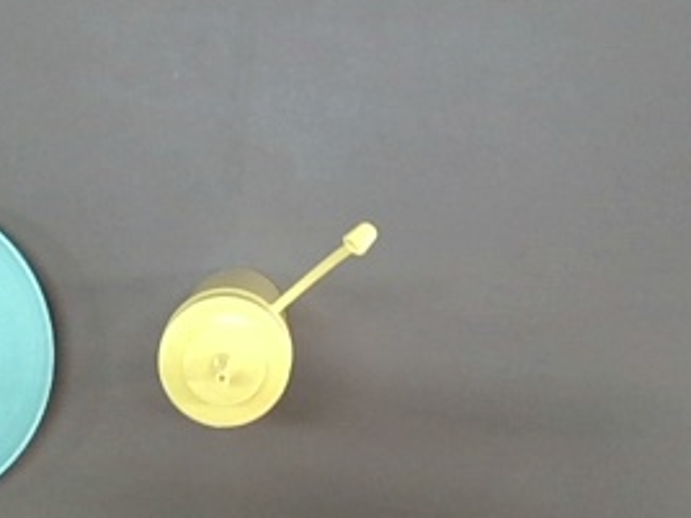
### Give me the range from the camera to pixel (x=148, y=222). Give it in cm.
Roughly 61.9 centimeters.

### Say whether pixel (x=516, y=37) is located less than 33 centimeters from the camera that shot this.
No.

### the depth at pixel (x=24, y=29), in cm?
60.8 centimeters, roughly.

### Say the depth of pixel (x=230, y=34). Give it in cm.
Roughly 61.4 centimeters.

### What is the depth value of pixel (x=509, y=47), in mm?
Pixel (x=509, y=47) sits about 622 millimeters away.

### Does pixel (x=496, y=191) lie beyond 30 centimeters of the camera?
Yes.

